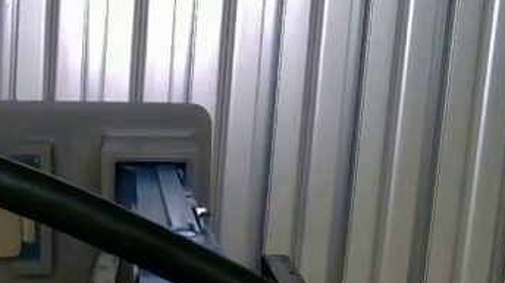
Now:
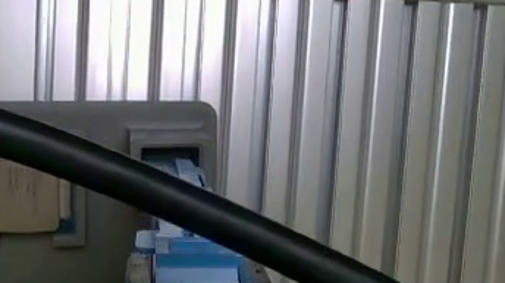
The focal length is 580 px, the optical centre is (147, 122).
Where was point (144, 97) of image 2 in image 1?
[125, 97]
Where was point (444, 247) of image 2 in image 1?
[480, 278]
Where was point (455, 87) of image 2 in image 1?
[499, 89]
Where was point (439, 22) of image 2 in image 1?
[481, 10]
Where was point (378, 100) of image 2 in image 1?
[405, 104]
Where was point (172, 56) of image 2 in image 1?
[159, 49]
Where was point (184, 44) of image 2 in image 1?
[173, 35]
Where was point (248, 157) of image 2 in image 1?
[249, 170]
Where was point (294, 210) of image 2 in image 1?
[302, 233]
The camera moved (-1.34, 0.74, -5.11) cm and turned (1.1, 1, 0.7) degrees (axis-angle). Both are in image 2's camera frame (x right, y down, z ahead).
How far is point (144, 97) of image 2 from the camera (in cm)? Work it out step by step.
In image 1: (125, 97)
Lens distortion: small
Corrected for the turn = (125, 97) rotated by (-1.1, -1, -0.7) degrees = (115, 108)
Shift in x = 115 - 144 = -29 px
Pixels from centre = 115 - 147 = -32 px
Depth = (focal length · move right - pixels from centre · move ahead) / shift = (580 · (-1.34) - (-32) · (-5.11)) / (-29) = (-777.2 - 163.52) / (-29) = -940.72 / (-29) = 32.4 cm
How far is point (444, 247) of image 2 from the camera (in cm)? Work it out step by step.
In image 1: (480, 278)
Lens distortion: small
Corrected for the turn = (480, 278) rotated by (-1.1, -1, -0.7) degrees = (470, 284)
Shift in y = 284 - 247 = 37 px
Pixels from centre = 284 - 122 = 162 px
Depth = (focal length · move down - pixels from centre · move ahead) / shift = (580 · 0.74 - 162 · (-5.11)) / 37 = (429.2 - (-827.82)) / 37 = 1257.02 / 37 = 34.0 cm
